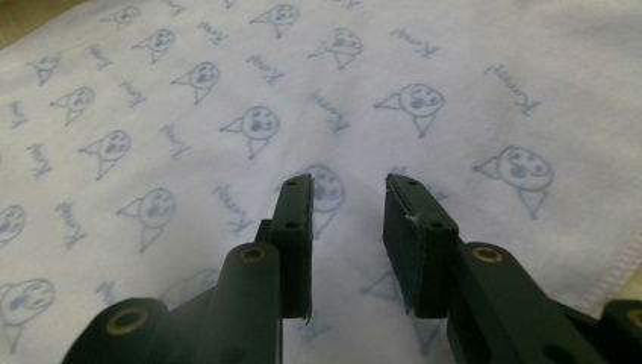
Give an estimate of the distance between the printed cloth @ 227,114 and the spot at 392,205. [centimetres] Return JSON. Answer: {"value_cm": 10.7}
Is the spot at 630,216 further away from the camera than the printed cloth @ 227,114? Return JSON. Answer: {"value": false}
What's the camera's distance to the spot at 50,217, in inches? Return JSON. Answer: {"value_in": 6.2}
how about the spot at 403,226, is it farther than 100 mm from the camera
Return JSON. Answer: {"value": false}
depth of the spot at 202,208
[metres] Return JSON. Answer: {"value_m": 0.141}
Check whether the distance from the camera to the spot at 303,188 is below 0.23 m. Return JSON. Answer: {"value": true}
